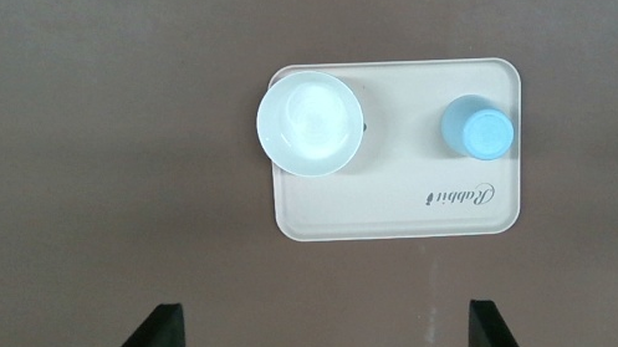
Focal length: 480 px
Does hugging the left side of the frame give more or less clearance from the tray at x=403, y=185 than hugging the right side? More.
If a marble started at the light blue cup and rolled straight toward the right edge of the photo, would it cross the photo's centre line? No.
Would a gripper starting at the right edge of the image have less or more risk of hitting the tray at x=403, y=185 than one at the left edge? More.
